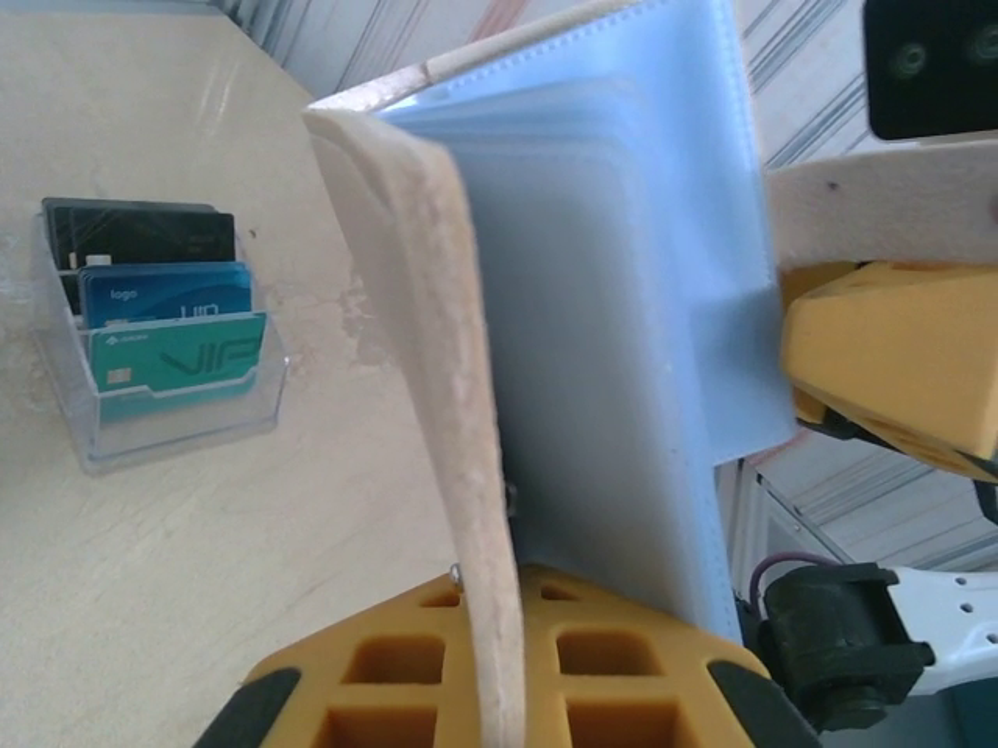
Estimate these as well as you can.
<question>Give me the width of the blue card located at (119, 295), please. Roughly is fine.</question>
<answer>3cm</answer>
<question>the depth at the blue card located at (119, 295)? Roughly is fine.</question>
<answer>31cm</answer>
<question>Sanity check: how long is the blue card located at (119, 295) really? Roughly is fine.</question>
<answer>9cm</answer>
